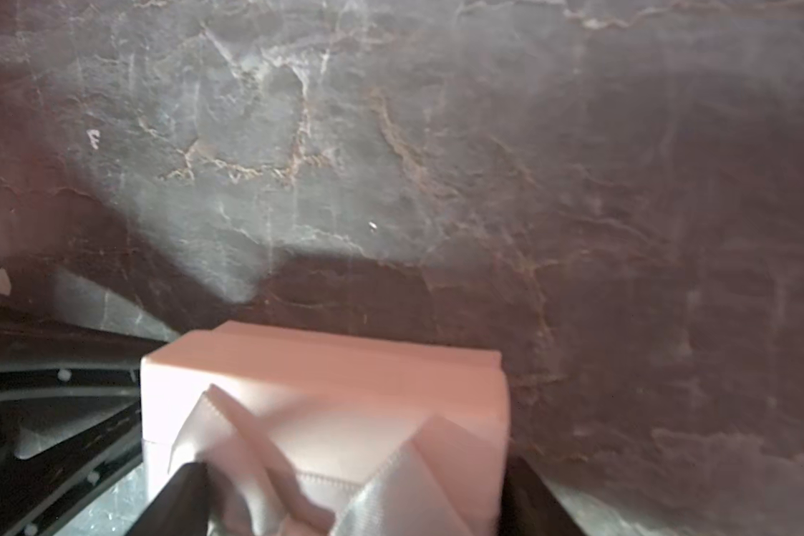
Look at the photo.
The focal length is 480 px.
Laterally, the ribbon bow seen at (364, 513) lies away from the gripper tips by 0.3 cm right.
